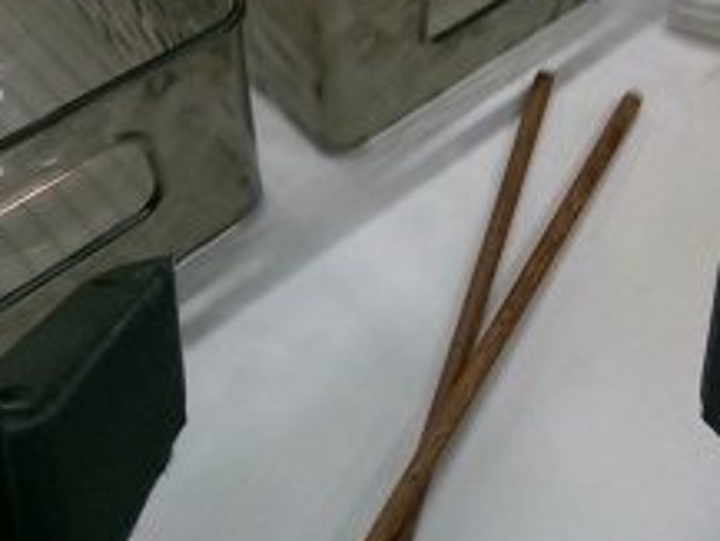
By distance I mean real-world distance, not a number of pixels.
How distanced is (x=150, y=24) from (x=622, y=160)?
0.530 ft

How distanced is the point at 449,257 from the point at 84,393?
0.538 ft

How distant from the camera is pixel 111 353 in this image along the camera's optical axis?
0.250 ft

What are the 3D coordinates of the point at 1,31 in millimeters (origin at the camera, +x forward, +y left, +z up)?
(270, 133, 89)

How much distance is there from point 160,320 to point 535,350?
0.466 ft

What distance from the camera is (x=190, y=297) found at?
216mm

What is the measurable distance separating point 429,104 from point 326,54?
6.2cm

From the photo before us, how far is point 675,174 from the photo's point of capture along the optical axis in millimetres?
242

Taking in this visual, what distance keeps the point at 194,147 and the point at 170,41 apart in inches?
1.99

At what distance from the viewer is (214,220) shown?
0.713ft

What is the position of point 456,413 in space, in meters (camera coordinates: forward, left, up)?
(0.189, -0.025, -0.037)

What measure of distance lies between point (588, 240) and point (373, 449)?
9.7cm

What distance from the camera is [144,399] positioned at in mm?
85

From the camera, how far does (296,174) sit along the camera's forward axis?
0.786 feet

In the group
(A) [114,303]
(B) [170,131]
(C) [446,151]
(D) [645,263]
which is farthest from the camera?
(C) [446,151]

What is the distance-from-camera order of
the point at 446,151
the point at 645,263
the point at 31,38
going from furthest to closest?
1. the point at 31,38
2. the point at 446,151
3. the point at 645,263

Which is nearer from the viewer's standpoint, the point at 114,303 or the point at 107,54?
the point at 114,303

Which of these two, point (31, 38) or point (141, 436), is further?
point (31, 38)

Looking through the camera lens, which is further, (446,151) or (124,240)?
(446,151)

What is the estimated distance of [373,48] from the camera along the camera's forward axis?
0.21 m

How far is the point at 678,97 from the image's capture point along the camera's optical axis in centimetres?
26.0

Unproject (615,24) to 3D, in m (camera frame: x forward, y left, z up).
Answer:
(0.280, -0.102, 0.098)

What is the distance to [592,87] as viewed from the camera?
0.860 ft
